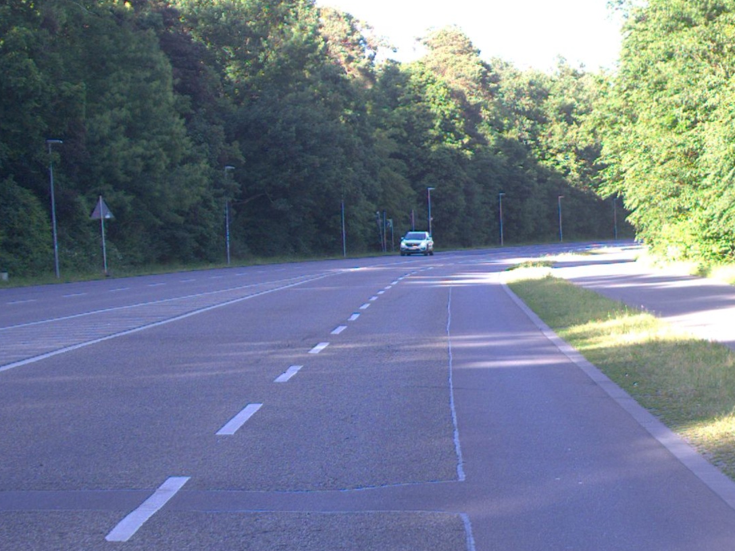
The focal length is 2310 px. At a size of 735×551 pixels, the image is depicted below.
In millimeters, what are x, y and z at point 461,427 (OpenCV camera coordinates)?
(738, 1189, 18262)

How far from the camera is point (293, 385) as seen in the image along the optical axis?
22.9 m

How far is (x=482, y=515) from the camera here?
42.1 ft

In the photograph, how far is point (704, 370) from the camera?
2474cm

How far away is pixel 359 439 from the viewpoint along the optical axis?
1725 cm

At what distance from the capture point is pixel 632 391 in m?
22.4

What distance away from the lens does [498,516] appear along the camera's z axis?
12.8m

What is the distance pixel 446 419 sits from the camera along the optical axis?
1897 cm

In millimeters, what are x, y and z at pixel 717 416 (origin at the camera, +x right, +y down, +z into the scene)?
(2923, 1170, 19256)

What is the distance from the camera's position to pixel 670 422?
62.2 feet

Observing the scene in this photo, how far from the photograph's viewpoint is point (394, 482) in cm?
1441

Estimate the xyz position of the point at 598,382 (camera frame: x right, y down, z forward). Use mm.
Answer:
(2392, 1106, 23935)
